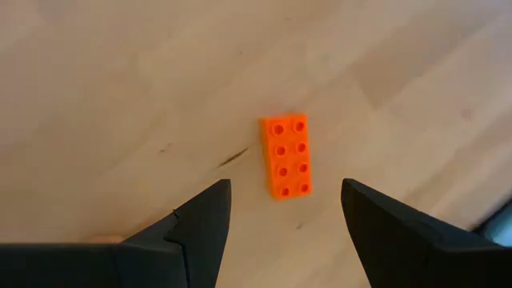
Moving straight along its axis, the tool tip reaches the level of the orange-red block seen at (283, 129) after 110mm.
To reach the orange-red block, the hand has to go right.
